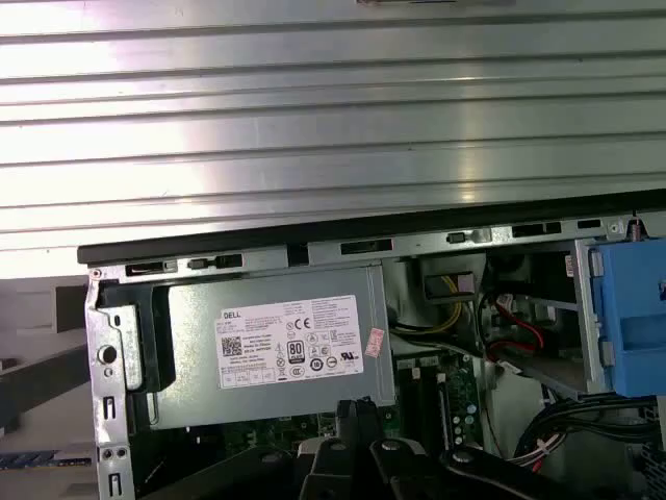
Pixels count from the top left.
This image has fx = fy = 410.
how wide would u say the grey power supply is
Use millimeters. The grey power supply: about 76 mm.
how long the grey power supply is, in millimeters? About 116 mm, I think.
